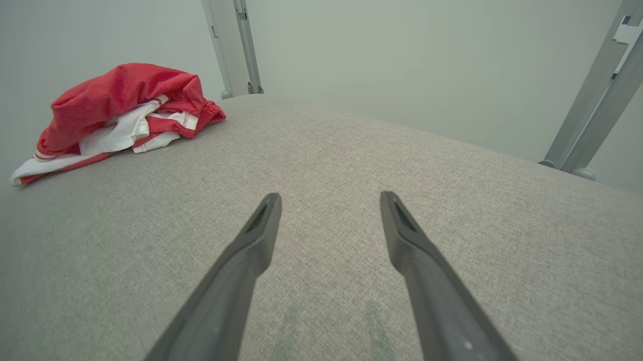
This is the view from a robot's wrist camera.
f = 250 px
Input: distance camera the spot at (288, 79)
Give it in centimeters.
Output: Its depth is about 89.5cm.
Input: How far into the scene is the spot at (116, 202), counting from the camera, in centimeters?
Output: That's 25.7cm.
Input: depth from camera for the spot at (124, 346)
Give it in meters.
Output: 0.148m or so.
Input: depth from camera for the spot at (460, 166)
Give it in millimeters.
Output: Roughly 268mm.
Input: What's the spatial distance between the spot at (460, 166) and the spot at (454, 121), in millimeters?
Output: I'd say 381mm.
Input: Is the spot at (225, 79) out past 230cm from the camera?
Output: nope
